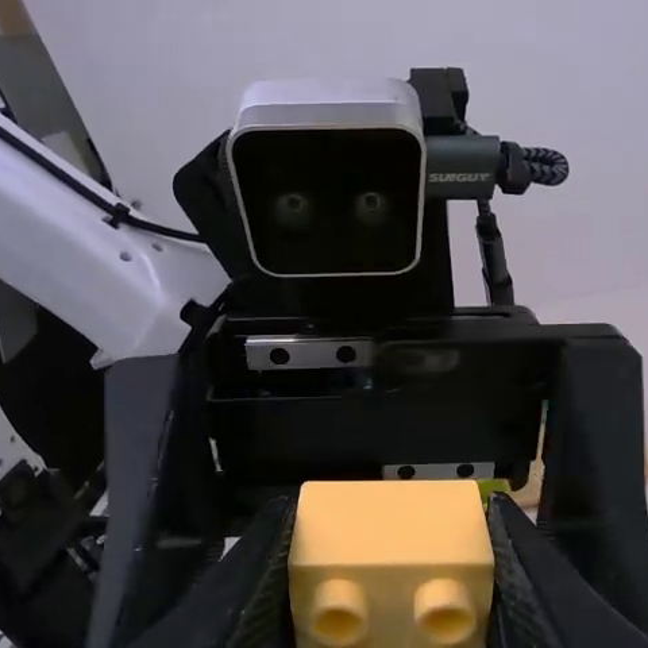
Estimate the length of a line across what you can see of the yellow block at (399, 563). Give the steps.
Real size ≈ 3.1 cm
Opposite edges: (288, 563), (493, 563)
Size in the image = 493 - 288 = 205 px
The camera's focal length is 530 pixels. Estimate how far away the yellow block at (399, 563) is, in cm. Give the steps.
Depth = focal length * real size / size in the image = 530 * 3.1 / 205 = 8.0 cm
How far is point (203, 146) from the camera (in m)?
0.71
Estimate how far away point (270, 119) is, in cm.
10.6
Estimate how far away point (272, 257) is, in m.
0.12
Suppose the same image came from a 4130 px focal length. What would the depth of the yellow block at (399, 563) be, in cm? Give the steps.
Depth = focal length * real size / size in the image = 4130 * 3.1 / 205 = 62.5 cm
